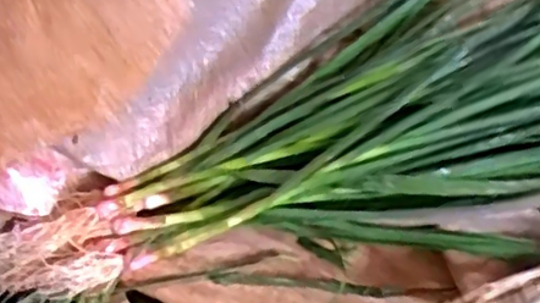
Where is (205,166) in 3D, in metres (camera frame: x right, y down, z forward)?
(-0.057, 0.013, 0.641)

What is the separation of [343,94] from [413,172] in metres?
0.095

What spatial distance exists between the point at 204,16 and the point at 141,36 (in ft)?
0.546

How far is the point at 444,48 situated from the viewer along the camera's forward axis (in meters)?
0.637

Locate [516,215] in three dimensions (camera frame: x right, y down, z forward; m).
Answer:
(0.219, 0.057, 0.650)

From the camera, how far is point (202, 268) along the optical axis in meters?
0.651

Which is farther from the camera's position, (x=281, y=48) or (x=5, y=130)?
(x=281, y=48)

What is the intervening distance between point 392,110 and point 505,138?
9.6 centimetres

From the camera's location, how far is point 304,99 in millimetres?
649

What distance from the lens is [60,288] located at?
1.986ft

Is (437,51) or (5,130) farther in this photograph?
(437,51)

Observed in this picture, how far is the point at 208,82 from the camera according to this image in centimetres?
66.8

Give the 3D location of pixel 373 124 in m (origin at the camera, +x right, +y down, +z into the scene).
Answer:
(0.088, -0.024, 0.619)

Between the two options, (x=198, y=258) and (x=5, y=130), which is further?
(x=198, y=258)

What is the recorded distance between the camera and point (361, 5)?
67.5 centimetres

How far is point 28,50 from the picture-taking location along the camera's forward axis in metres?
0.500

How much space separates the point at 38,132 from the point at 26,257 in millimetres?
141

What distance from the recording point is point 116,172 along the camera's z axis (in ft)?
2.163

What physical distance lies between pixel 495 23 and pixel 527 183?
0.476 feet

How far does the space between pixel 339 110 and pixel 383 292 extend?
0.163 meters

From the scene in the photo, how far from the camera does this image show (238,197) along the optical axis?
63.7cm
